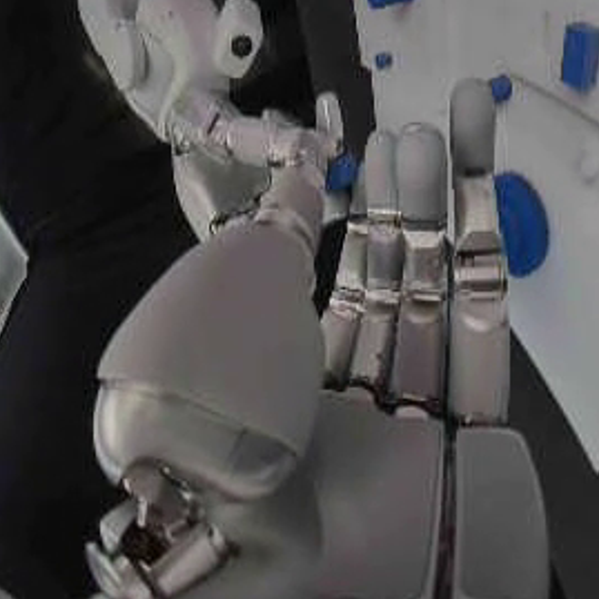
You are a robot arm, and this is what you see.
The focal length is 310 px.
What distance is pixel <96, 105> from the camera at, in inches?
34.7
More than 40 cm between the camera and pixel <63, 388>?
Yes.
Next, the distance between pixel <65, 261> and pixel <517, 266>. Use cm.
179.9
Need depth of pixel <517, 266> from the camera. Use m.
0.182
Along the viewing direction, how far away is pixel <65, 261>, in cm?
131.1
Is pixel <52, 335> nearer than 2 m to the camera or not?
Yes.
